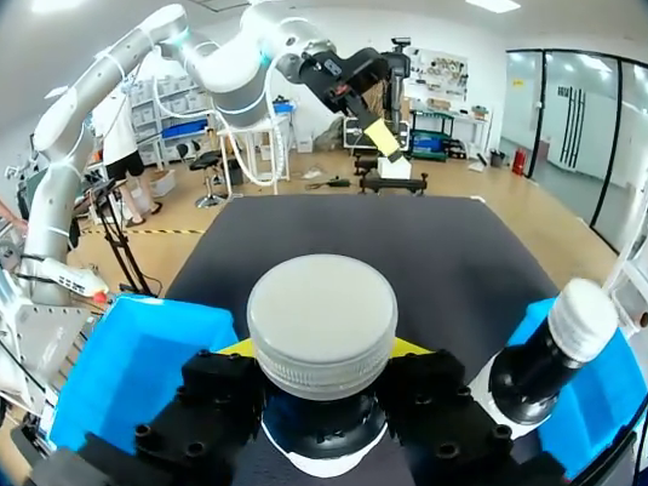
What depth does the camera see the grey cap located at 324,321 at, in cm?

7.1

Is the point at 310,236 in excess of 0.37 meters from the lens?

yes

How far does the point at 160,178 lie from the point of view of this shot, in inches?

98.9

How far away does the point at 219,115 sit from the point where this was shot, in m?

0.432

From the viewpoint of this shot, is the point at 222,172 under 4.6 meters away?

yes

